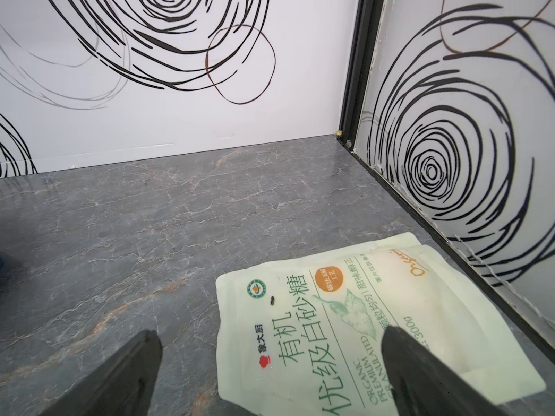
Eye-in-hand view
Q1. For this image, determine the depth of the surface at (x=76, y=118).
A1. Around 39.8 cm.

Q2. The surface at (x=310, y=188) — depth?
A2. Around 34.2 cm.

Q3. When you look at this picture and think about how far things are from the camera, which would you say is nearer, the surface at (x=474, y=162) or the surface at (x=245, y=361)?
A3. The surface at (x=245, y=361).

Q4. ok so the surface at (x=231, y=135) and the surface at (x=160, y=97), which one is further away from the camera in this shot
A4. The surface at (x=231, y=135).

